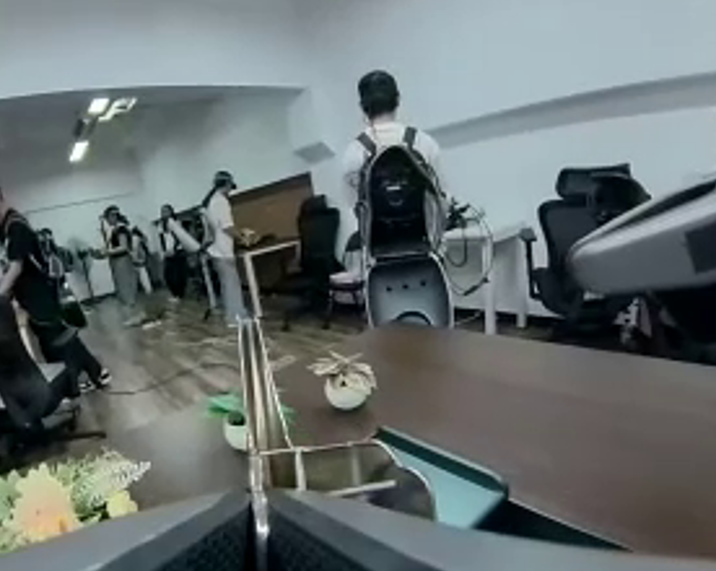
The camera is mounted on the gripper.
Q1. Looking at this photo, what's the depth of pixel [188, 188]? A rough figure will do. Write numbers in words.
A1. Fifteen feet.

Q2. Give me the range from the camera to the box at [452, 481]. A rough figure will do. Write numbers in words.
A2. One foot.

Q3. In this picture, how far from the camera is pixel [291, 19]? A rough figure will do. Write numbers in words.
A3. Ten feet.

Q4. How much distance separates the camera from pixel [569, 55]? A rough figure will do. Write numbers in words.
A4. Seven feet.

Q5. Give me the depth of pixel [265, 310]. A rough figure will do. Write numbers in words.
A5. Thirteen feet.

